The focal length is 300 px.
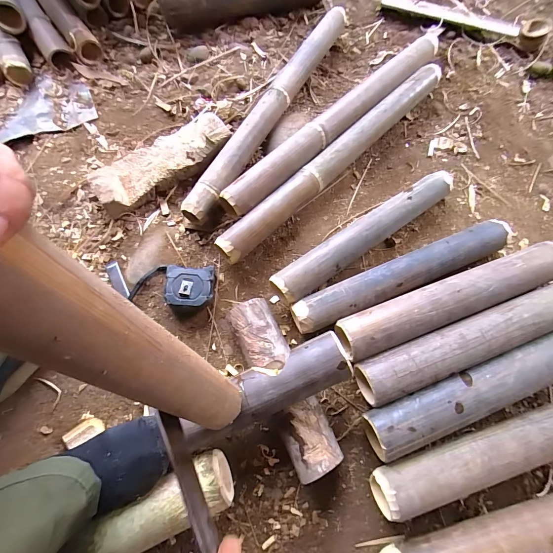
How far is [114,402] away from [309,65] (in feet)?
2.65

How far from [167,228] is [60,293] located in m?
0.46

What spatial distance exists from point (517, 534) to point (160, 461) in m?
0.47

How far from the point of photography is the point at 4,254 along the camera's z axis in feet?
0.41

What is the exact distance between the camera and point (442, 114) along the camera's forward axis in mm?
713

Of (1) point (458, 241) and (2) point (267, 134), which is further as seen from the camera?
(2) point (267, 134)

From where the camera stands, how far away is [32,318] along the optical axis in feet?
0.47

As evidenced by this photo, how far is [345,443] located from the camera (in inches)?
18.33

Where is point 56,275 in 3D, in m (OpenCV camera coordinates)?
(-0.108, -0.001, 0.146)

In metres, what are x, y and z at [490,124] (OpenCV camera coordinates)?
(0.493, -0.352, 0.687)

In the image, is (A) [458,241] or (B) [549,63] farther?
(B) [549,63]

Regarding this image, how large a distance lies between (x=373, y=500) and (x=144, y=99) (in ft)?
3.01

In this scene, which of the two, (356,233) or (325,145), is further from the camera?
(325,145)

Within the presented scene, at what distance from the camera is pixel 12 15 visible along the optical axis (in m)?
0.68

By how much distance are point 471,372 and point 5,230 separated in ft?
1.80

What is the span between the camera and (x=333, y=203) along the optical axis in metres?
0.61

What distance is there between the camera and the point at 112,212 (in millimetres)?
576

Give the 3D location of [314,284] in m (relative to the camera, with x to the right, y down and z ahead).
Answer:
(0.063, 0.013, 0.499)

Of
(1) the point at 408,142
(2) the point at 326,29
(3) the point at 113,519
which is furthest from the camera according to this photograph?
(2) the point at 326,29

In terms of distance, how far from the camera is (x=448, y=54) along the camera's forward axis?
0.76 metres

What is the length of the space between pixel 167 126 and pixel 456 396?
30.15 inches

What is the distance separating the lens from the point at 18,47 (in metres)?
0.71

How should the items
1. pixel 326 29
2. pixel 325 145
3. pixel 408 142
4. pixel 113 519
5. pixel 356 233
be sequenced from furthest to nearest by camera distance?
pixel 326 29 → pixel 408 142 → pixel 325 145 → pixel 356 233 → pixel 113 519
